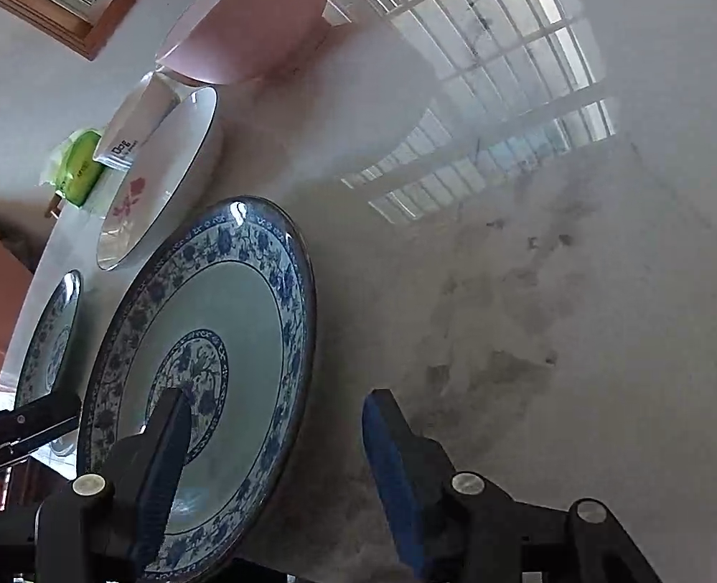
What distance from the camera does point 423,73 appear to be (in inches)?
7.39

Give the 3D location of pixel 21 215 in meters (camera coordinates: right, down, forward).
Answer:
(-1.863, -0.437, 1.920)

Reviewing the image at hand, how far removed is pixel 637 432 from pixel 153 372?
0.740ft

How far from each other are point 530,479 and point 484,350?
4.0 centimetres

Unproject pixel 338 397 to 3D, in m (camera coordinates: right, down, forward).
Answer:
(-0.006, 0.037, 0.153)

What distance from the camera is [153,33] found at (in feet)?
3.808

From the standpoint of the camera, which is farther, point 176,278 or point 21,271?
point 21,271

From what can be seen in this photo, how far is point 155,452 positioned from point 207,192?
9.26 inches

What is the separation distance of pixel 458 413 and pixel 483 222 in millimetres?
61

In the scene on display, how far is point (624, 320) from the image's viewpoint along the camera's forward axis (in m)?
0.101

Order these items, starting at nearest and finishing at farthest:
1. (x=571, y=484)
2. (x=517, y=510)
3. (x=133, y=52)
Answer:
(x=517, y=510) < (x=571, y=484) < (x=133, y=52)

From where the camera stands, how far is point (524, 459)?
106mm

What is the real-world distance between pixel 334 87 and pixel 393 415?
196 millimetres

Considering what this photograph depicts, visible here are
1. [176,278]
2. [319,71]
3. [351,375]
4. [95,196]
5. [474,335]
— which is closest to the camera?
[474,335]

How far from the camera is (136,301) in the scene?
23.9 cm

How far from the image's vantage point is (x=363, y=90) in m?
0.213

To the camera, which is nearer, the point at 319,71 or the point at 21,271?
the point at 319,71

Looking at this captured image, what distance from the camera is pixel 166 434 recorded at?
0.091 metres

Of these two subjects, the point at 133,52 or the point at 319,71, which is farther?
the point at 133,52

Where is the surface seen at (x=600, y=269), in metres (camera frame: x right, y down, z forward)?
(0.068, -0.006, 0.110)

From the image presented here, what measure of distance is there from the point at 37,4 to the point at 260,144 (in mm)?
1465

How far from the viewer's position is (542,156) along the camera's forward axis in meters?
0.134

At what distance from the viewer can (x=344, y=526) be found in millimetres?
133
